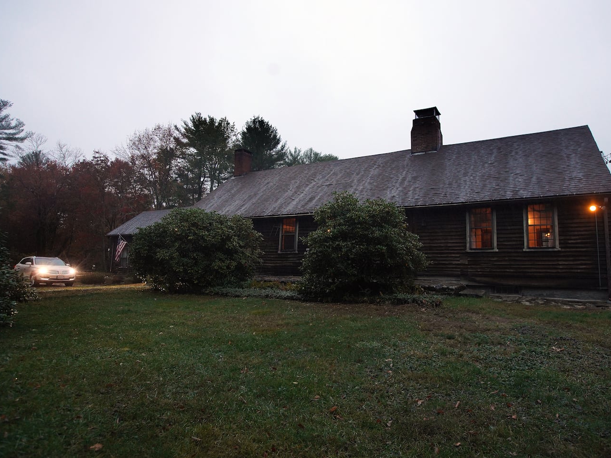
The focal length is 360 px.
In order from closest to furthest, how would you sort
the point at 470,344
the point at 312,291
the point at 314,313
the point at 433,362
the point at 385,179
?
the point at 433,362 < the point at 470,344 < the point at 314,313 < the point at 312,291 < the point at 385,179

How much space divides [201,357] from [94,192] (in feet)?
110

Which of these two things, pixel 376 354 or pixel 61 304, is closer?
pixel 376 354

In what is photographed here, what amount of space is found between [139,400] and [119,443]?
0.74 meters

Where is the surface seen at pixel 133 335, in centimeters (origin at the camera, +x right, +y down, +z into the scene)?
(-288, 180, 616)

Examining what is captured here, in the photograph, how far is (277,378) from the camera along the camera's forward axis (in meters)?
4.33

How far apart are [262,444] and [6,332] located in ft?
17.8

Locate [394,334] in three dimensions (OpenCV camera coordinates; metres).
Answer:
(1.59, 1.88, 6.37)

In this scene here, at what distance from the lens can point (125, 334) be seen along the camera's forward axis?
20.6 feet

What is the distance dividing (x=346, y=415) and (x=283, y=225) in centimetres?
1463

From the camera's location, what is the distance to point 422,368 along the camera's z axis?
15.3 ft

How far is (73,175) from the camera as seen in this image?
32836 mm

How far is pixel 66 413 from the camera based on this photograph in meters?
3.25

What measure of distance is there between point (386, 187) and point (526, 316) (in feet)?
29.4

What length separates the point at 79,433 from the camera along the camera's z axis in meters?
2.97

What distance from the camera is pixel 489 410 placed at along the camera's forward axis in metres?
3.51

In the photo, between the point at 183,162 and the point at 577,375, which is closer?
the point at 577,375

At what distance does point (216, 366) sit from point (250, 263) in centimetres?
1008

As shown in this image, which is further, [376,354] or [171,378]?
[376,354]

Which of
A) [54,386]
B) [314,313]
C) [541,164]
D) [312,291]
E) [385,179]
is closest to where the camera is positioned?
[54,386]

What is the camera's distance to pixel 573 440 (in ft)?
9.73

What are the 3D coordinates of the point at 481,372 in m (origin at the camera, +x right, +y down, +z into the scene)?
(2.22, 1.81, 4.47)

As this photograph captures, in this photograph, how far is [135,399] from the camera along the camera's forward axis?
3637mm
